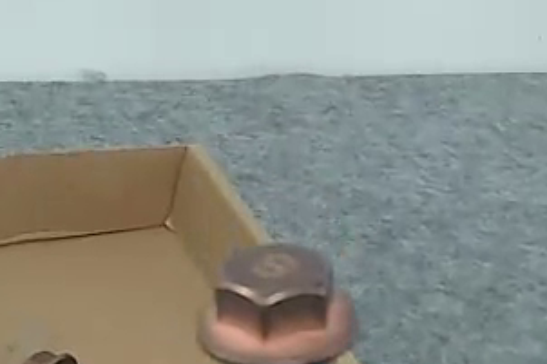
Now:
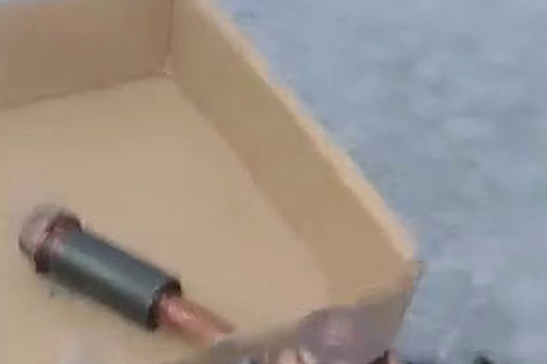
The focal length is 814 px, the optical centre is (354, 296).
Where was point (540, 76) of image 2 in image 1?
[512, 258]
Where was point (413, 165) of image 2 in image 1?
[390, 336]
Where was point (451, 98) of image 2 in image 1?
[430, 272]
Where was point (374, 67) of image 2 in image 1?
[360, 236]
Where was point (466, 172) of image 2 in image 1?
[439, 347]
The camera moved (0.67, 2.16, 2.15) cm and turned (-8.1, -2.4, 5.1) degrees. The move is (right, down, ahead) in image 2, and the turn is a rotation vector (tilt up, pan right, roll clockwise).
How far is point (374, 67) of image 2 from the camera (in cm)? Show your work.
Same point in image 1: (360, 236)
Lens distortion: small
With the camera's turn undone = (360, 236) rotated by (8.1, 2.4, -5.1) degrees = (384, 116)
Disparity in y = 116 - 67 = 49 px
Pixels from centre = 116 - 296 = -180 px
Depth = (focal length * move down - pixels from centre * move ahead) / disparity = (814 * 2.16 - (-180) * 2.15) / 49 = (1758.24 - (-387)) / 49 = 2145.24 / 49 = 43.8 cm
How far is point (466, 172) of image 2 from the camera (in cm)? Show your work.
Same point in image 1: (439, 347)
Lens distortion: small
With the camera's turn undone = (439, 347) rotated by (8.1, 2.4, -5.1) degrees = (473, 222)
Disparity in y = 222 - 172 = 50 px
Pixels from centre = 222 - 296 = -74 px
Depth = (focal length * move down - pixels from centre * move ahead) / disparity = (814 * 2.16 - (-74) * 2.15) / 50 = (1758.24 - (-159.1)) / 50 = 1917.34 / 50 = 38.3 cm
